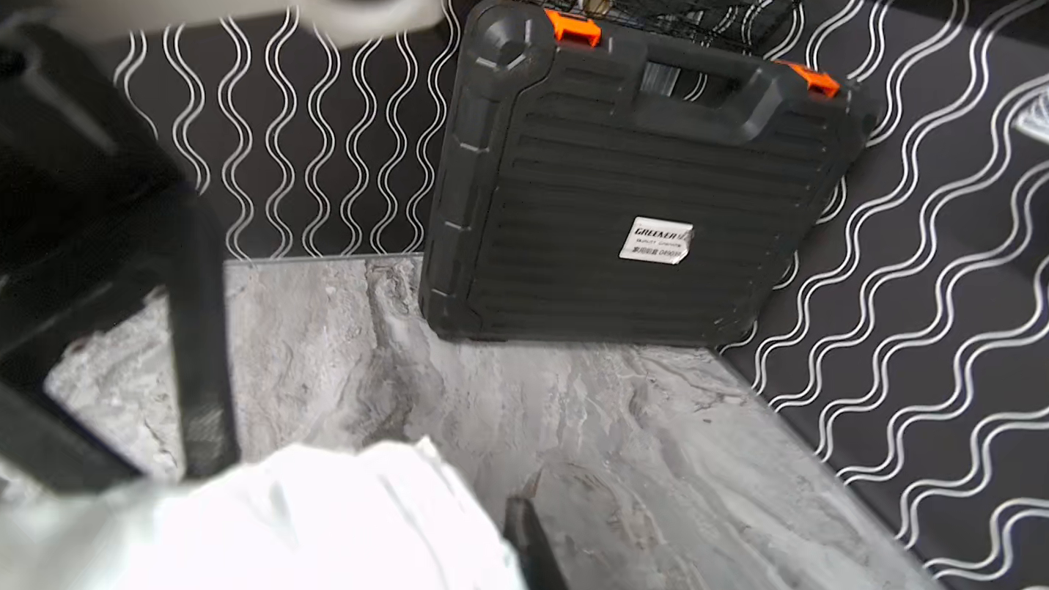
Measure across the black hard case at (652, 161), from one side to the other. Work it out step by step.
True size ≈ 27.3 cm
Edge pixels: (618, 341), (676, 39)
Size in the image = √((676 − 618)² + (341 − 39)²) = 308 px
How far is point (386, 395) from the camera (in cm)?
41.3
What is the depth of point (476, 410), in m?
0.420
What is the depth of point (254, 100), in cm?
48.1
